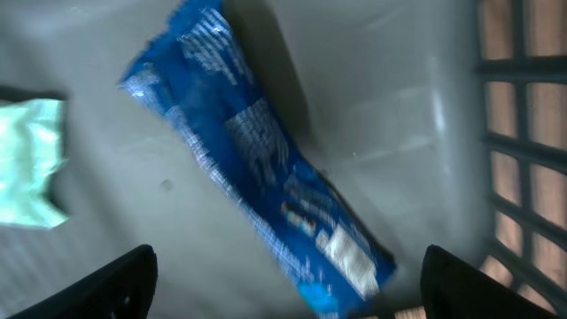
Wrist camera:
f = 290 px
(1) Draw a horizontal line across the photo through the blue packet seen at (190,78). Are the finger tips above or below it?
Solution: below
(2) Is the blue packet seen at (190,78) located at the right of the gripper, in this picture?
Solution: no
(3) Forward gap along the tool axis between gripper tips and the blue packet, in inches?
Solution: 2.1
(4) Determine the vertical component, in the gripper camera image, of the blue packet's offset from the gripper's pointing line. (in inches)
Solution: up by 2.0
